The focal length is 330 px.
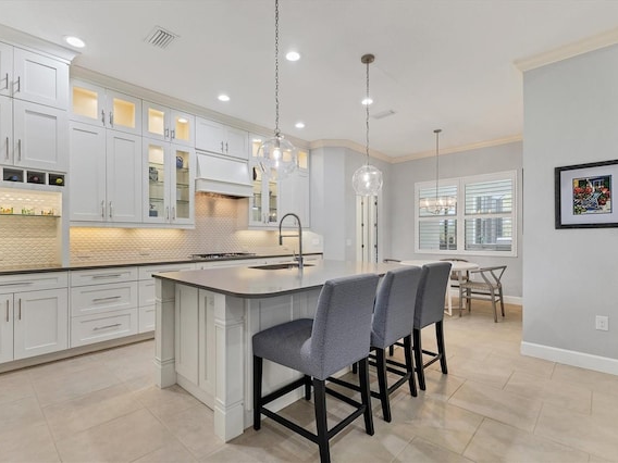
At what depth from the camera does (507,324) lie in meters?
4.47

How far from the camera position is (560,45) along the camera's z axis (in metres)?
3.01

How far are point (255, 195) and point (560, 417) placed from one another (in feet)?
14.2

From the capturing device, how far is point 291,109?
446 cm

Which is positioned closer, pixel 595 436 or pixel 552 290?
pixel 595 436

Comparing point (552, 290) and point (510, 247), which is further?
point (510, 247)

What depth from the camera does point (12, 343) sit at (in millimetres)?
2739

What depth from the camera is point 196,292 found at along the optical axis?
89.8 inches

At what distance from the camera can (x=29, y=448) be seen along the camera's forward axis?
1.80 m

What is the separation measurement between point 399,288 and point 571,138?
234cm

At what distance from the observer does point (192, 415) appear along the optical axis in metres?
2.15

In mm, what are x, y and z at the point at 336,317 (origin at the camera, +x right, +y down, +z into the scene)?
(141, 448, 1707)

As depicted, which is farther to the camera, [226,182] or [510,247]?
[510,247]

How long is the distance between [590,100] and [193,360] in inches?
157

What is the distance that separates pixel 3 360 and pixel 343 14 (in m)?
3.97

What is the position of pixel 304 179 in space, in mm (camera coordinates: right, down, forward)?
(-96, -934, 5949)

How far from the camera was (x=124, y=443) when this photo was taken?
6.09 feet

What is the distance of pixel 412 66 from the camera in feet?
11.1

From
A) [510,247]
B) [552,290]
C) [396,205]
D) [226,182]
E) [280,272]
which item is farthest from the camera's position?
[396,205]

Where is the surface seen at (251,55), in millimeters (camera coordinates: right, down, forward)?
(-549, -1676, 3125)

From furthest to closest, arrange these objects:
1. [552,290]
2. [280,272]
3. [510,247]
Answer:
1. [510,247]
2. [552,290]
3. [280,272]

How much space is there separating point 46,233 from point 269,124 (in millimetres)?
3200

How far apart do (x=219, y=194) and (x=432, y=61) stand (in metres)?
3.08
